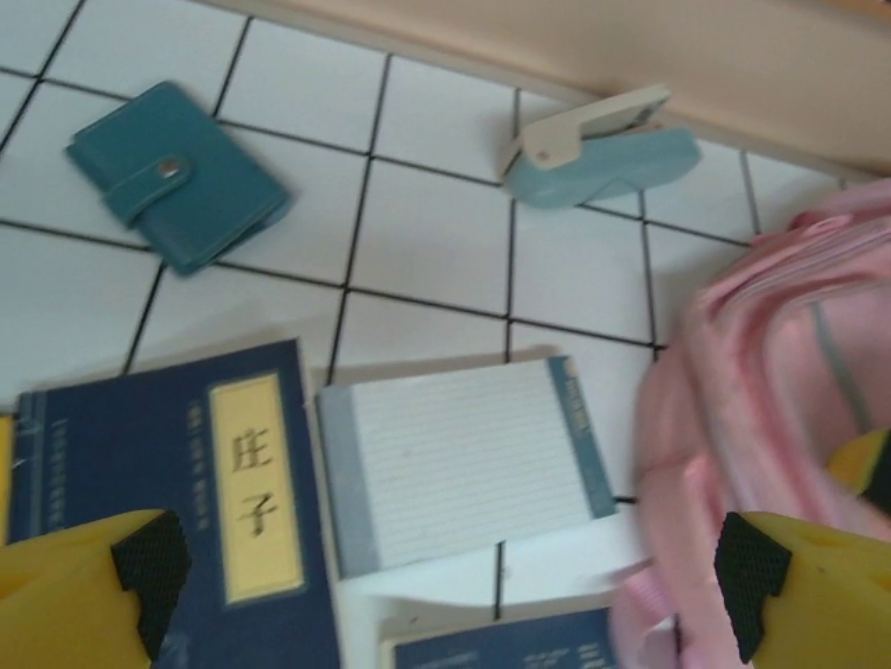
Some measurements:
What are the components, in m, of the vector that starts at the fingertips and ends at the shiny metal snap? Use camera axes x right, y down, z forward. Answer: -0.151, -0.127, 0.206
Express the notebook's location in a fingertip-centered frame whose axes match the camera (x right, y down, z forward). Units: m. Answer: 0.008, 0.031, 0.197
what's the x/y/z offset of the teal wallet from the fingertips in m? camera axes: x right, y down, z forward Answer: -0.146, -0.112, 0.205
